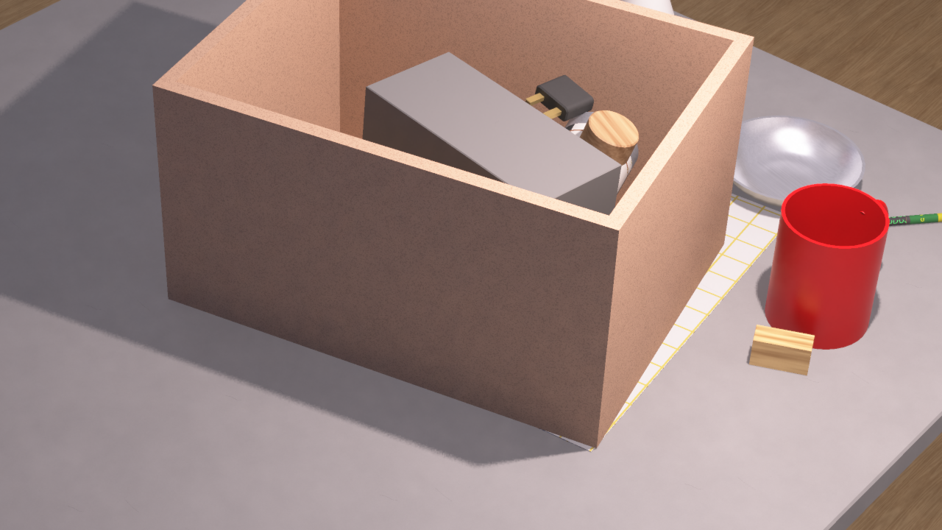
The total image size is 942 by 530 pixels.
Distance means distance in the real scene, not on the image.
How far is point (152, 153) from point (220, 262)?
262mm

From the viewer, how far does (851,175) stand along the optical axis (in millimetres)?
1896

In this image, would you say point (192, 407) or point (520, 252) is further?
point (192, 407)

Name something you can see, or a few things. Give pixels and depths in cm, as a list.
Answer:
- box (486, 133): 162.7 cm
- bowl (793, 157): 194.0 cm

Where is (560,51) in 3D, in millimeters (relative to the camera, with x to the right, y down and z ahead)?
(78, -187, 1781)

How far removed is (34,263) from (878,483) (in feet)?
2.449

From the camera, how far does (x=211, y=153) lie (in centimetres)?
162.7

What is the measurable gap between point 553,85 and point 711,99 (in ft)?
0.541

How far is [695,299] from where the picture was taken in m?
1.775

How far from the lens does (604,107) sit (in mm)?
1794

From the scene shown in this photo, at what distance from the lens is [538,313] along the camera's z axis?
5.148ft

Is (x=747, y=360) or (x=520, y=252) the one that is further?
(x=747, y=360)

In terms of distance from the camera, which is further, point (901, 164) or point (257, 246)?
point (901, 164)

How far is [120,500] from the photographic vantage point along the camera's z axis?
61.45 inches

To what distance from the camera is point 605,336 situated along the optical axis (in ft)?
5.091

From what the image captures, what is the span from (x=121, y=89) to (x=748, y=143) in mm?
614

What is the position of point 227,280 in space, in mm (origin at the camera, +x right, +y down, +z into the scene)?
(-204, 13, 1703)

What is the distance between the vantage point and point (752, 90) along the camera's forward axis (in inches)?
80.26
